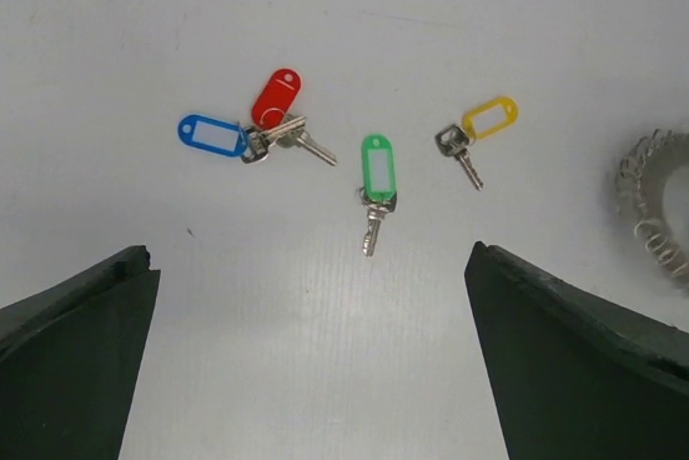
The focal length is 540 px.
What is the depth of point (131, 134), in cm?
36.3
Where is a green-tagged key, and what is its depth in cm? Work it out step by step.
Location: (376, 150)
Opposite edges: (378, 134), (378, 230)
Size in pixels = 230 - 134 = 96 px
True size ≈ 7.0 cm
Distance from the camera = focal length * true size / size in pixels = 540 * 7.0 / 96 = 39.4 cm
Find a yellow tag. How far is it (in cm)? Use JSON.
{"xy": [489, 116], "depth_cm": 41.7}
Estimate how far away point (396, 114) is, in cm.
40.2
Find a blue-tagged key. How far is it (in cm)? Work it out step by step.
Location: (207, 134)
Opposite edges: (179, 127), (245, 143)
Size in pixels = sqrt((245 - 179)^2 + (143 - 127)^2) = 68 px
True size ≈ 4.6 cm
Distance from the camera = focal length * true size / size in pixels = 540 * 4.6 / 68 = 36.5 cm
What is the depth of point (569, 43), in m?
0.441
